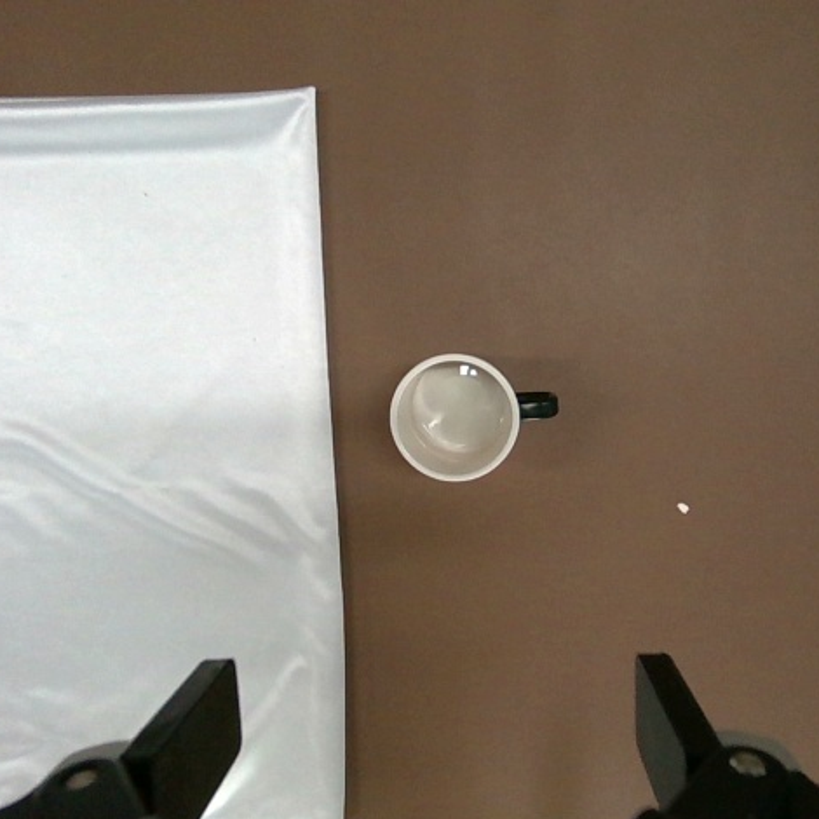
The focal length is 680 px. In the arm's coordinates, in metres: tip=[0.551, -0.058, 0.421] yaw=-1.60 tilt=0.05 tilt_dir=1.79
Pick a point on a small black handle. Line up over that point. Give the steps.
Small black handle: at (535, 405)
Spot straight below the gripper: (490, 427)
Error right in the picture ≈ 0.037 m
Error up in the picture ≈ 0.023 m
Picture right, in the arm's axes = (cos(yaw), sin(yaw)) = (cos(-1.60), sin(-1.60)) = (-0.029, -1.000)
Picture up, in the arm's axes = (-sin(yaw), cos(yaw)) = (1.000, -0.029)
Move = error right × picture right + error up × picture up = 0.037 × (-0.029, -1.000) + 0.023 × (1.000, -0.029) = (0.022, -0.038) m
Goal = tip + move = (0.551, -0.058) + (0.022, -0.038) = (0.573, -0.096) m
Distance to move = √(0.022² + (-0.038)²) = 0.044 m
Lined up before the move (within 0.02 m)? 0.044 ≥ 0.02, so no
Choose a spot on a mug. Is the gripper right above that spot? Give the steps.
Mug: at (457, 413)
Spot straight below the gripper: (490, 427)
Error right in the picture ≈ -0.028 m
Error up in the picture ≈ 0.012 m
Picture right, in the arm's axes = (cos(yaw), sin(yaw)) = (cos(-1.60), sin(-1.60)) = (-0.029, -1.000)
Picture up, in the arm's axes = (-sin(yaw), cos(yaw)) = (1.000, -0.029)
Move = error right × picture right + error up × picture up = -0.028 × (-0.029, -1.000) + 0.012 × (1.000, -0.029) = (0.013, 0.028) m
Goal = tip + move = (0.551, -0.058) + (0.013, 0.028) = (0.564, -0.030) m
Distance to move = √(0.013² + 0.028²) = 0.031 m
Lined up (within 0.02 m)? 0.031 ≥ 0.02, so no
